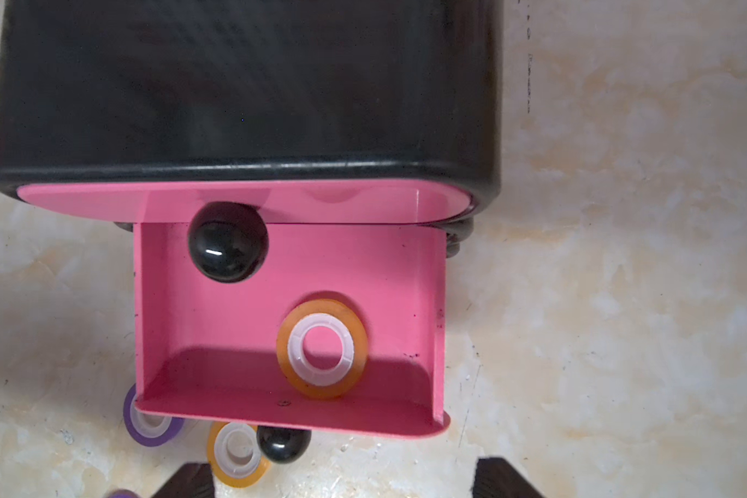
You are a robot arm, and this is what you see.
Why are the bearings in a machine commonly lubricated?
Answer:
Lubrication reduces friction and wear between the moving parts.
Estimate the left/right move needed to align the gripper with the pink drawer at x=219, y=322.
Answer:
That's 7.7 cm left.
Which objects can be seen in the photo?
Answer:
A black and pink drawer unit, round black knobs, orange and purple tape rolls, and gripper tips
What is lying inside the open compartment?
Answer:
An orange tape roll
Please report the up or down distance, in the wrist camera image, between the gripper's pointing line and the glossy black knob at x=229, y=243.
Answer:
Approximately 3.8 cm up.
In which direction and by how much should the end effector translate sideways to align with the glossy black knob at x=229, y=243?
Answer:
About 4.2 cm left.
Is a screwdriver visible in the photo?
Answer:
No
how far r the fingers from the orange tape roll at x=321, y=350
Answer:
Close to 12.7 cm.
